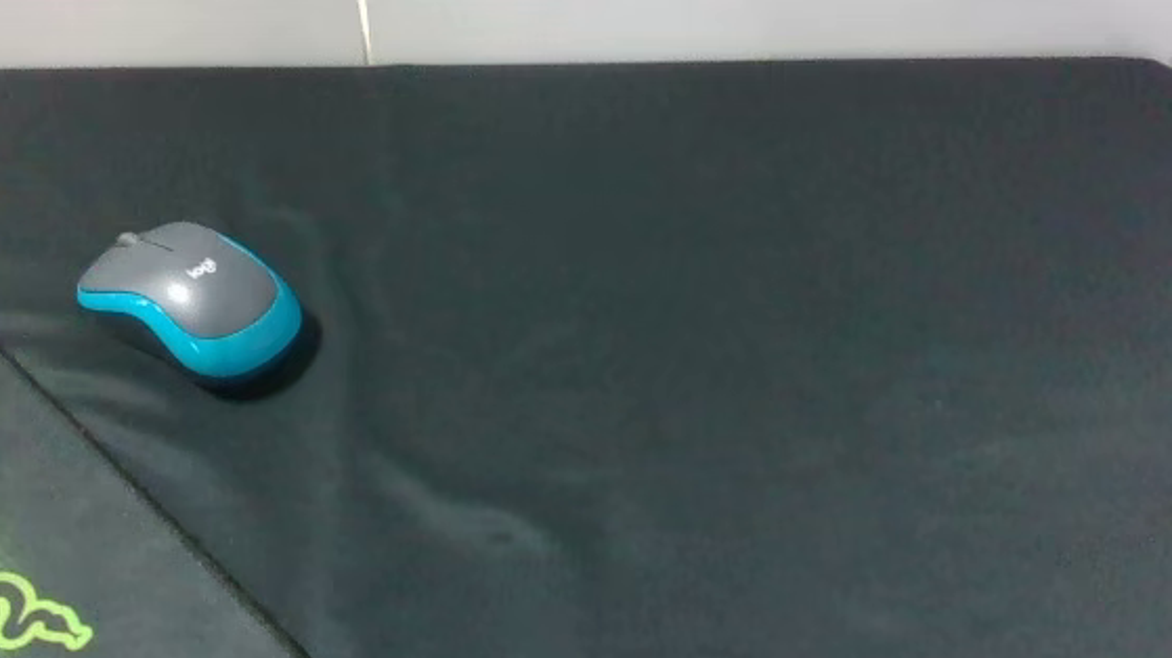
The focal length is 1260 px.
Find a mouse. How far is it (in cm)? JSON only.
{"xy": [189, 298], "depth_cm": 46.4}
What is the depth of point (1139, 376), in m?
0.477
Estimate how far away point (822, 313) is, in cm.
50.6
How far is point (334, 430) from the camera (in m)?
0.474
